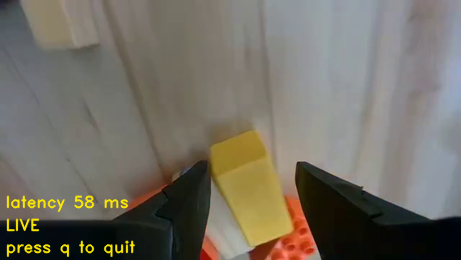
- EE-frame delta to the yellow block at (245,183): left 0.2 inches; down 0.6 inches; forward 0.4 inches
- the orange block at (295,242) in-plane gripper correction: right 1.3 inches; down 3.0 inches
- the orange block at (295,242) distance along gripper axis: 1.3 inches
